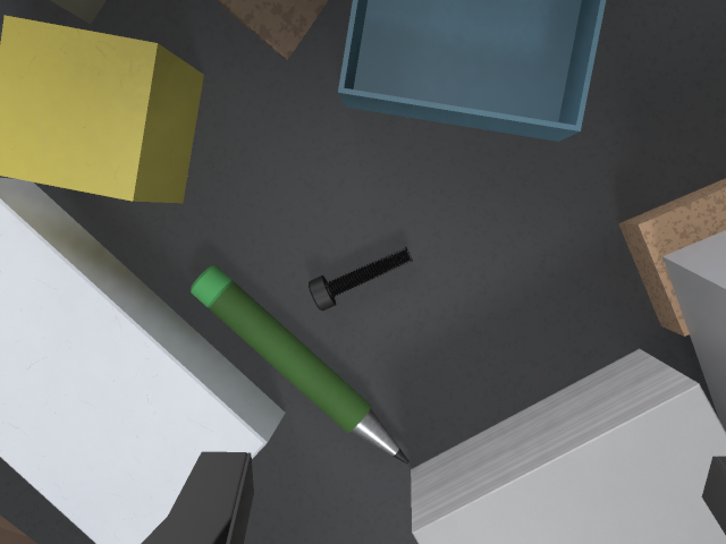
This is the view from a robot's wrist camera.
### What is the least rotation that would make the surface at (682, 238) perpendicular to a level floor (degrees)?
~90°

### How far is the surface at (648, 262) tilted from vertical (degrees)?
~1°

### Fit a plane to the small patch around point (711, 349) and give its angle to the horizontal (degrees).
~90°

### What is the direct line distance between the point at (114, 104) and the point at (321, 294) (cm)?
~9 centimetres

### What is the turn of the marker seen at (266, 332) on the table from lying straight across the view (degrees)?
~42°

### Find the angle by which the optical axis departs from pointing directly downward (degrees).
~6°

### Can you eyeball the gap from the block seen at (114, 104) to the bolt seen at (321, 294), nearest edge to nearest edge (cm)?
~5 centimetres

